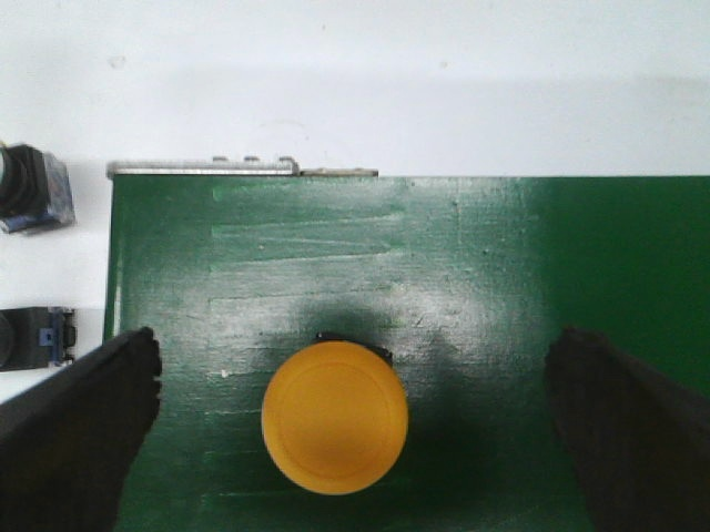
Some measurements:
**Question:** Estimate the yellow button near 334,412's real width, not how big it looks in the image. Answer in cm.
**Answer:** 3.9 cm, roughly.

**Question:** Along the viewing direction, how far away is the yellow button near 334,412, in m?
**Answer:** Estimated at 0.143 m.

